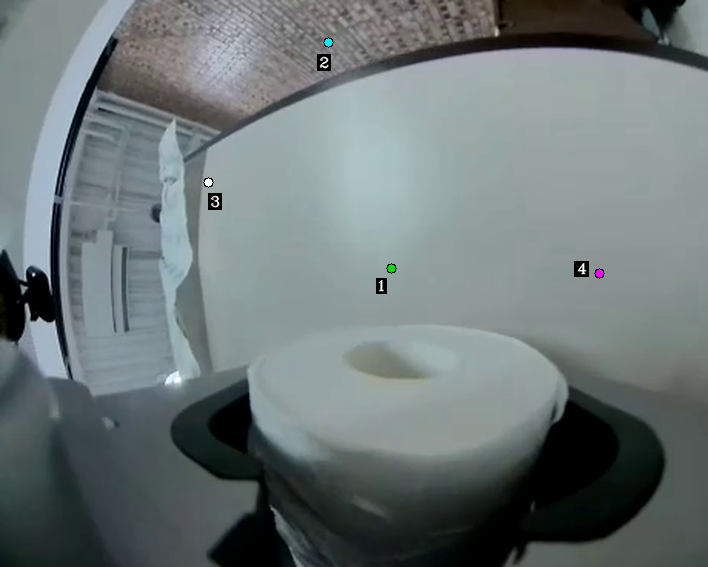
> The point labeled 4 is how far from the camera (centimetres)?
Roughly 7.3 centimetres
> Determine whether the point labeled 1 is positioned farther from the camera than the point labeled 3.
No
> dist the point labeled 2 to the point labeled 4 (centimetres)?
Roughly 241.2 centimetres
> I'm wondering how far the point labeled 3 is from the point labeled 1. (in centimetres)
Roughly 35.1 centimetres
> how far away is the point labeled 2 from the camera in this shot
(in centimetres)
Roughly 137.3 centimetres
